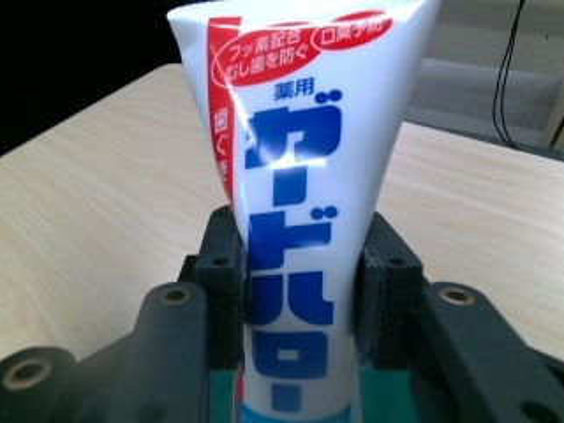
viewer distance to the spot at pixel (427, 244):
27.3 cm
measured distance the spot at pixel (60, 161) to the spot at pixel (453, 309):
42.8 cm
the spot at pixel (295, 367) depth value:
8.4 cm
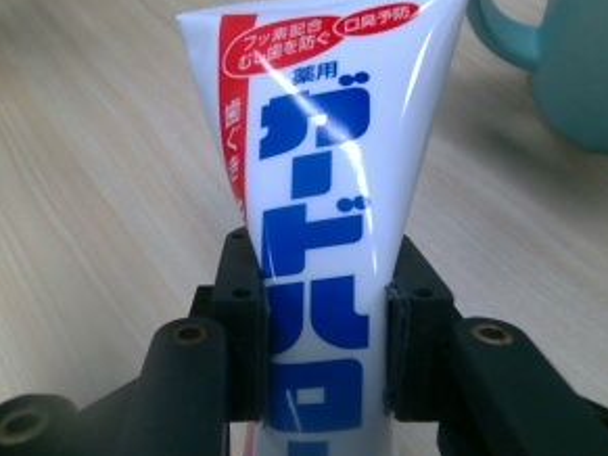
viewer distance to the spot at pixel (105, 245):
20.0 cm
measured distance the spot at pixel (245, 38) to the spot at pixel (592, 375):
15.2 cm
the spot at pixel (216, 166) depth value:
20.7 cm
